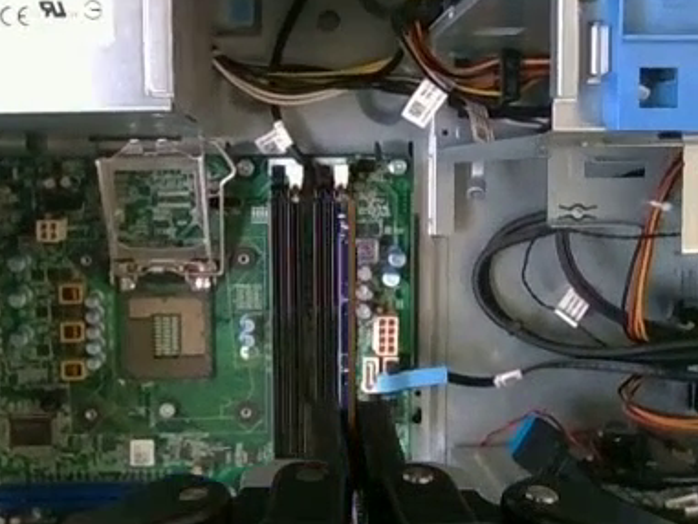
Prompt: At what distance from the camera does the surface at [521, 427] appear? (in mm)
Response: 344 mm

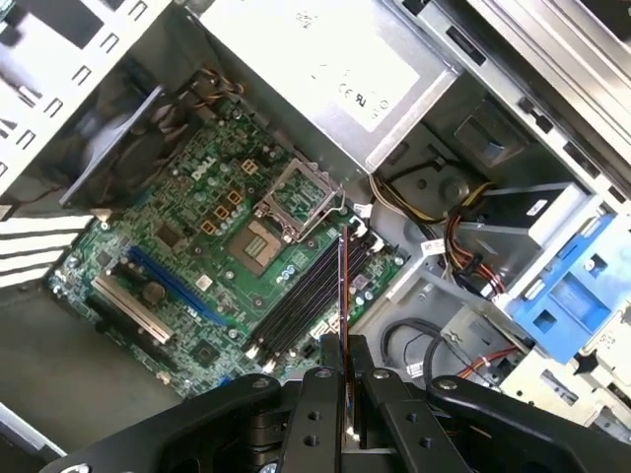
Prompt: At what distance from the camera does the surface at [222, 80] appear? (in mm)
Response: 294 mm

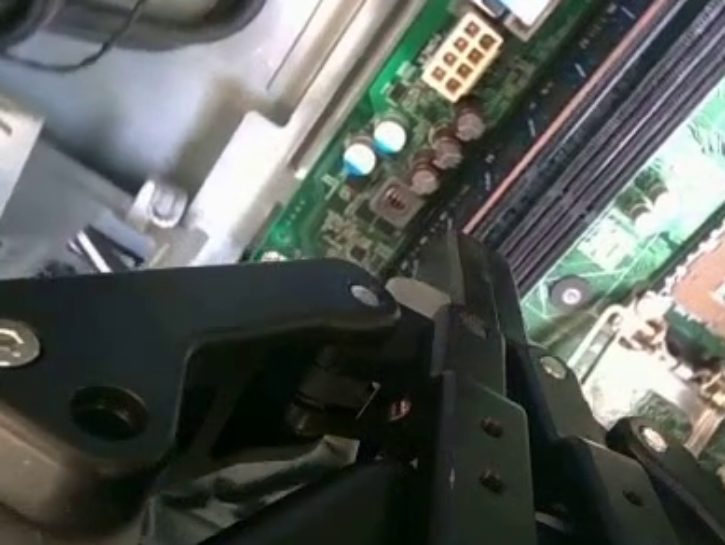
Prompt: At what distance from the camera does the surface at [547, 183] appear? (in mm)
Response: 188 mm

